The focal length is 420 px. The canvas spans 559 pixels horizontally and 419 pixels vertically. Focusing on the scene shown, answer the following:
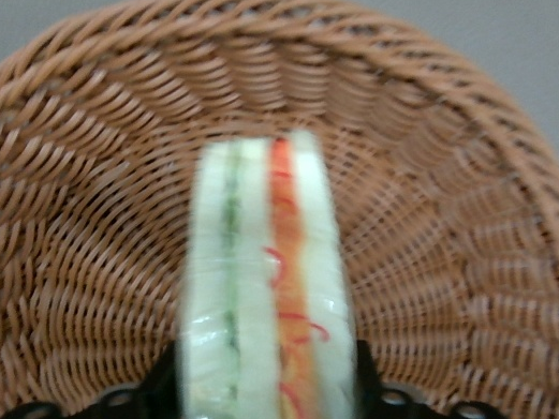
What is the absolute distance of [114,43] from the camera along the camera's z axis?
5.88 inches

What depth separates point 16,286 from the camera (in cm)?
19.9

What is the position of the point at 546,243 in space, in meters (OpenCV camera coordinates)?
(0.105, 0.013, 0.157)

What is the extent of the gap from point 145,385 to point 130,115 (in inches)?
4.41

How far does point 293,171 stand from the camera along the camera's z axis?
157 millimetres

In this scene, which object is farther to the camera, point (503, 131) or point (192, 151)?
point (192, 151)

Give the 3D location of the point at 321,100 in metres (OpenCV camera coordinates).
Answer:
(0.018, -0.047, 0.181)

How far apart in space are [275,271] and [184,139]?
86 millimetres

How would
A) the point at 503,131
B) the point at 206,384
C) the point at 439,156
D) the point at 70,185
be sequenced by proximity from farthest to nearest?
the point at 70,185
the point at 439,156
the point at 503,131
the point at 206,384

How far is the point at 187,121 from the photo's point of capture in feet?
0.64

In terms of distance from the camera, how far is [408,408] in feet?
0.34

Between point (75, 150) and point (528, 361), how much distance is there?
8.71 inches

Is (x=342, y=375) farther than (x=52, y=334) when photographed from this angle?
No

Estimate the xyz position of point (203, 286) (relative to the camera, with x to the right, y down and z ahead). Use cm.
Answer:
(-2.5, 2.6, 14.0)

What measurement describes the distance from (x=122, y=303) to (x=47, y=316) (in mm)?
37

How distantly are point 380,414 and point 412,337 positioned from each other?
11.0cm

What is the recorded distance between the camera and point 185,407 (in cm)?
12.8

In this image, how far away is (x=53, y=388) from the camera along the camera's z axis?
0.21 metres

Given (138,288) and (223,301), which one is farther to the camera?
(138,288)

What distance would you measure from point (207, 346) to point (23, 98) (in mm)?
110

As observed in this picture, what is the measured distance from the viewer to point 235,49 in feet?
0.52

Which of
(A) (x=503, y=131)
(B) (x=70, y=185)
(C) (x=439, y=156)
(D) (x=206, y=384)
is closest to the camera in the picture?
(D) (x=206, y=384)

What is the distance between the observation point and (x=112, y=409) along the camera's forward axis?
11.0 centimetres
